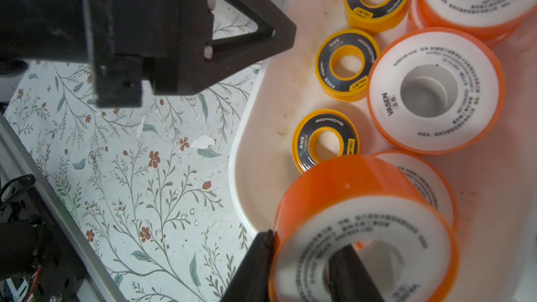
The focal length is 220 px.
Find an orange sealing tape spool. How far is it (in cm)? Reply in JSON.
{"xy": [353, 200], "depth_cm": 7.2}
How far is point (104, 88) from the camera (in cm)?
8.0
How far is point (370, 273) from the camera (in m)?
0.09
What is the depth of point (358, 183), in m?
0.07
